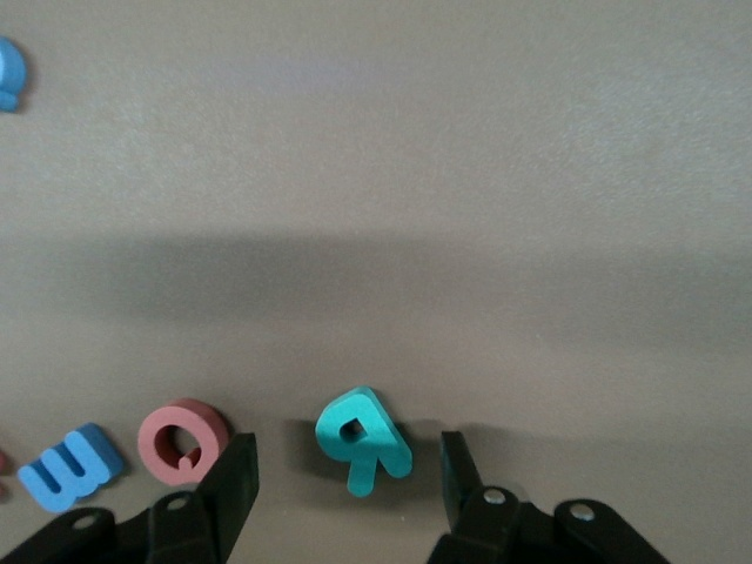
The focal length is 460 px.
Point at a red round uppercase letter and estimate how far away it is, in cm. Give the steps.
Position in the image: (176, 469)
Endpoints: (154, 474), (207, 405)
Apparent span = √((207 - 154)² + (474 - 405)²) = 87 px
Physical span ≈ 3.4 cm
Depth = focal length · physical span / apparent span = 460 · 3.4 / 87 = 18.0 cm
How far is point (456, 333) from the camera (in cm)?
15.6
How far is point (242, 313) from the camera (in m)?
0.165
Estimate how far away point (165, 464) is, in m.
0.169
